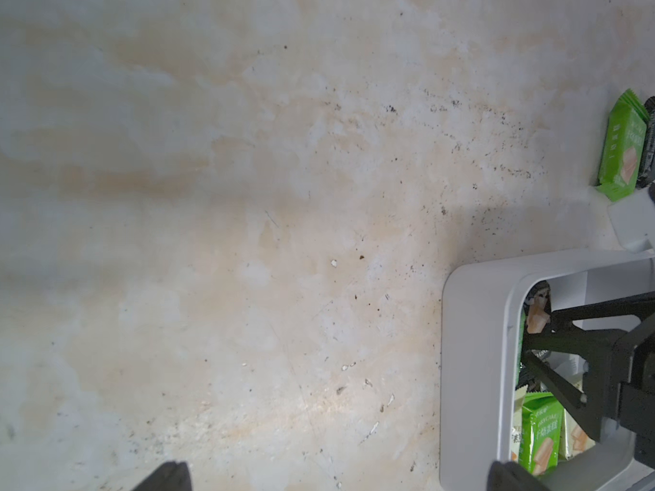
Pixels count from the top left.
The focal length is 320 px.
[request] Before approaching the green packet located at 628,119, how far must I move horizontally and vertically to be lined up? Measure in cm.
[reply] 26.4 to the right; 7.7 up
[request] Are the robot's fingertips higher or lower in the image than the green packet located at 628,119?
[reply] lower
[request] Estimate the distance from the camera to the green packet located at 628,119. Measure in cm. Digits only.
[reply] 27.9
